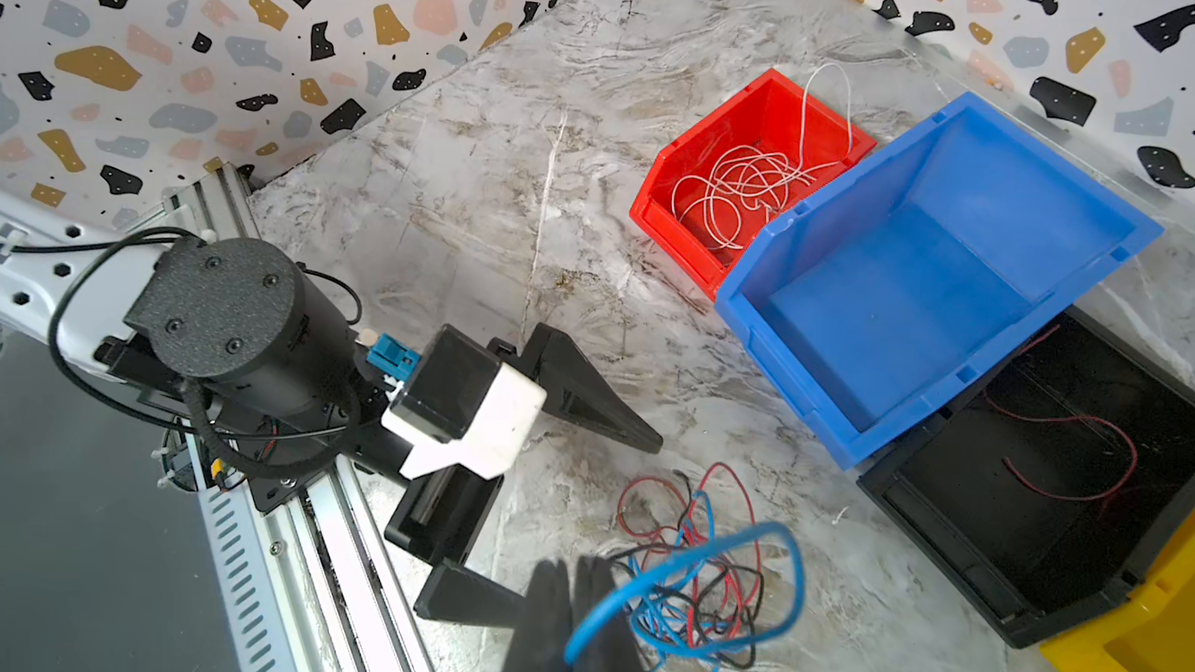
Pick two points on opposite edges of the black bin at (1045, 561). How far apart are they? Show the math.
True size: about 18.4 cm
Edge pixels: (949, 578), (1168, 373)
Apparent size = sqrt((1168 - 949)^2 + (578 - 373)^2) = 300 px
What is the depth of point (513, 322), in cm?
51.0
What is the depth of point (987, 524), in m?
0.381
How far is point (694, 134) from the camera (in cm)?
47.9
